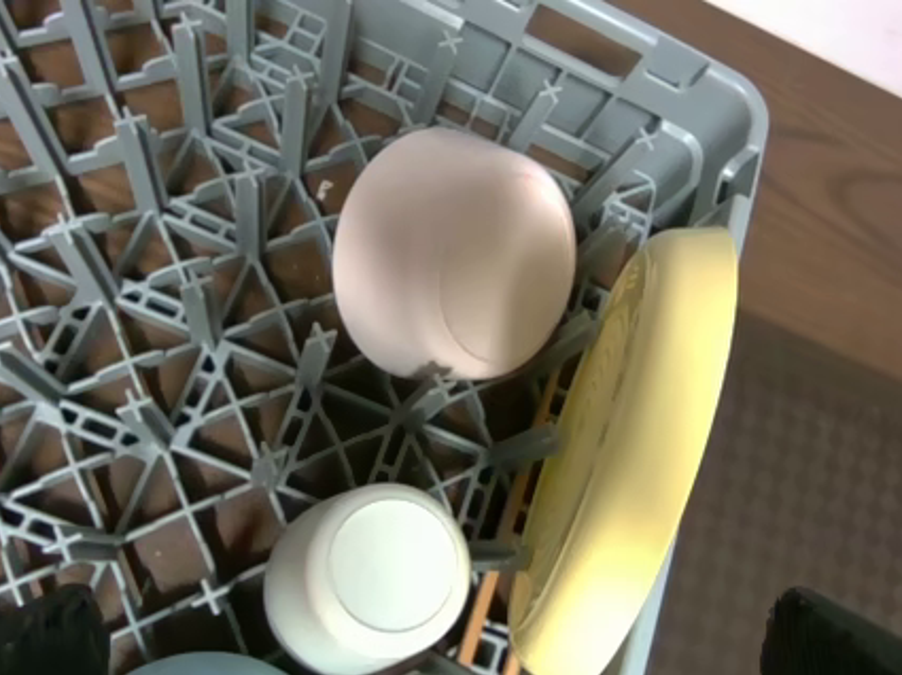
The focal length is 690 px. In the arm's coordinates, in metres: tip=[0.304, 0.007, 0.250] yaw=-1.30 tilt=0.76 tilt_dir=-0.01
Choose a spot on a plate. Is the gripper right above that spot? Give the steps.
Plate: at (635, 468)
Where the gripper would land: (316, 596)
Offset right in the image ≈ 0.080 m
Offset up in the image ≈ 0.036 m
Image right, in the arm's axes = (cos(yaw), sin(yaw)) = (cos(-1.30), sin(-1.30)) = (0.267, -0.964)
Image up, in the arm's axes = (-sin(yaw), cos(yaw)) = (0.964, 0.267)
Move = offset right * image right + offset up * image up = 0.080 * (0.267, -0.964) + 0.036 * (0.964, 0.267) = (0.056, -0.068) m
Target = tip + move = (0.304, 0.007) + (0.056, -0.068) = (0.360, -0.061) m
Distance to move = sqrt(0.056^2 + (-0.068)^2) = 0.088 m
Lined up (within 0.02 m)? 0.088 >= 0.02, so no
